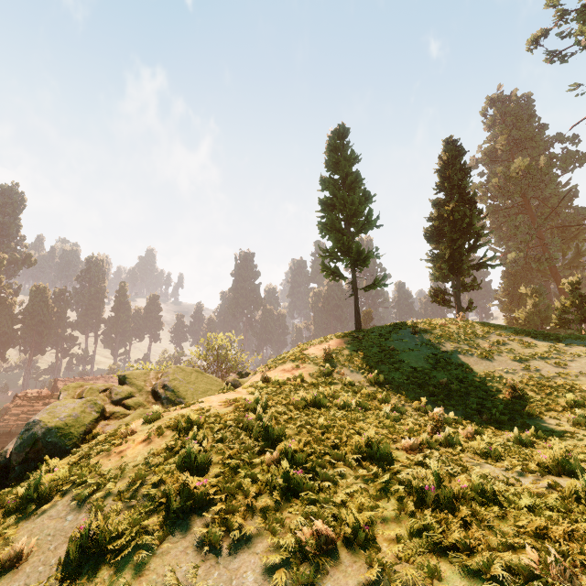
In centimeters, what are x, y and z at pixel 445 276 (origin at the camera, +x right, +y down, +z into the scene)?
(1632, -172, 3138)

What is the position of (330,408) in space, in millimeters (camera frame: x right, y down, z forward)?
(1107, 3459, 8750)

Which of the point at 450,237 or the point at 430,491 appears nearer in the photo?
the point at 430,491

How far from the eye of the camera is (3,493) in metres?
6.46

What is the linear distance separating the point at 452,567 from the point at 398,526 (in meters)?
0.73

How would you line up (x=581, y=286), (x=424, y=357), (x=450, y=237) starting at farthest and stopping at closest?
(x=581, y=286) → (x=450, y=237) → (x=424, y=357)

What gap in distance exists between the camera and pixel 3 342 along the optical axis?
7300 centimetres

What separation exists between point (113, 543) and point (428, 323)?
62.5ft

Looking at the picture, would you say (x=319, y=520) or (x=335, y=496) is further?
(x=335, y=496)

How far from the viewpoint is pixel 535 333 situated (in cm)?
1766

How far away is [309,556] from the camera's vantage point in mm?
3555

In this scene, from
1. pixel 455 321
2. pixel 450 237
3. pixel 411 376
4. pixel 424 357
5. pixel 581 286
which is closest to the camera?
pixel 411 376

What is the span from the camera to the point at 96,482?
5.42 meters

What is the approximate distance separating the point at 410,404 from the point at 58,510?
34.6 feet

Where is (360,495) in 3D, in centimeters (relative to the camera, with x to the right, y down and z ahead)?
(102, 309, 446)

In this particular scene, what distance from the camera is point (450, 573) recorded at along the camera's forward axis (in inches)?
126

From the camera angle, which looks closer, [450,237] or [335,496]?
[335,496]

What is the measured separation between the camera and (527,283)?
58.4 m

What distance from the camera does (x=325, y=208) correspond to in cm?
2205

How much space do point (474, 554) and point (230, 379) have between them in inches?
514

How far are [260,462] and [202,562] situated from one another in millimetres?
1843

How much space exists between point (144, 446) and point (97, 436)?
120 inches

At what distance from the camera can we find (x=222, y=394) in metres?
10.6
